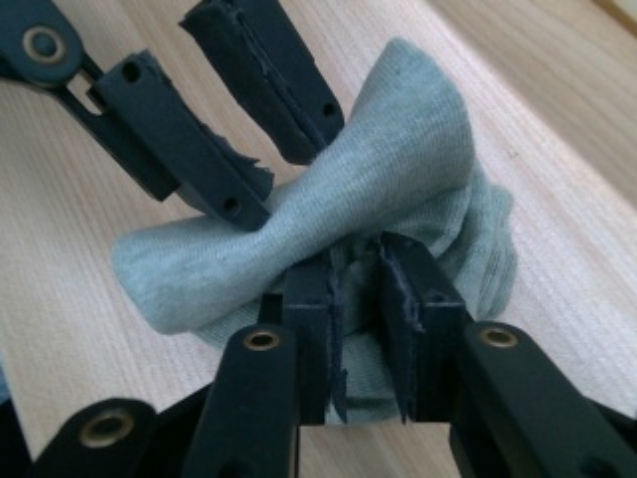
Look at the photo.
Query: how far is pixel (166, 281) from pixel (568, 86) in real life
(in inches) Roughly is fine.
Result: 5 in
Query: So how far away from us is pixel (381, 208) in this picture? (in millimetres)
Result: 76 mm
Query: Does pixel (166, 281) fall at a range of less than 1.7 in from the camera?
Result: no
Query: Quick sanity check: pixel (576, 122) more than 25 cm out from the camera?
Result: no
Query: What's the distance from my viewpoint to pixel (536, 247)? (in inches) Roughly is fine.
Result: 5 in
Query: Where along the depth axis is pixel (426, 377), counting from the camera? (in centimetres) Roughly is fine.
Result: 7 cm
